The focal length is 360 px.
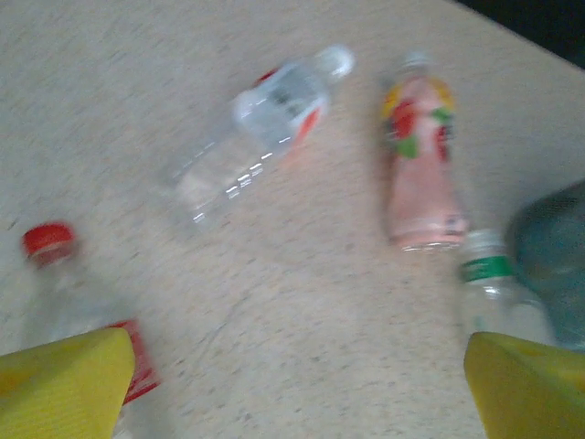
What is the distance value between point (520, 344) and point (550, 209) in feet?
1.154

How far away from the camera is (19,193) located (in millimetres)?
263

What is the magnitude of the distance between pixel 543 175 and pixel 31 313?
55.4cm

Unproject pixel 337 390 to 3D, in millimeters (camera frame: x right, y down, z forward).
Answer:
(37, 140, 291)

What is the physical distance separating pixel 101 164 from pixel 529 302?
38.5cm

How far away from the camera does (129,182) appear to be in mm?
290

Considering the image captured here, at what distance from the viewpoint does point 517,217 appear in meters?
0.408

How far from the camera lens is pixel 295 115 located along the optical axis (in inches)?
11.27

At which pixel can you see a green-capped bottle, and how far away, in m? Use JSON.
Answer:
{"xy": [492, 283], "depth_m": 0.324}

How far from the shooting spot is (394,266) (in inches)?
13.46

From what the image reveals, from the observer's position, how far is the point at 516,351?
0.076 metres

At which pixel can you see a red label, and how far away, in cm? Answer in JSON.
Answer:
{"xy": [309, 122], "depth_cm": 30.0}

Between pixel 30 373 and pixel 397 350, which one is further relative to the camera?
pixel 397 350

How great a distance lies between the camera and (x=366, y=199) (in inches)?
14.00

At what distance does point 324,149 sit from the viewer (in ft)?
1.174

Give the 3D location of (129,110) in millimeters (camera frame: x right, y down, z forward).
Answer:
(-142, -95, 308)

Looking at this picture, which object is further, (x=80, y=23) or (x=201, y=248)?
(x=80, y=23)

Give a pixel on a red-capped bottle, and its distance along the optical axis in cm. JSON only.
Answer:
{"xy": [55, 265], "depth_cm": 23.4}

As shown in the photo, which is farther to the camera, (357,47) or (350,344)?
(357,47)

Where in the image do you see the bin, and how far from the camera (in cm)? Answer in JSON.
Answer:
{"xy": [559, 256], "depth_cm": 32.1}

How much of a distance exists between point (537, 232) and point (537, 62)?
319mm
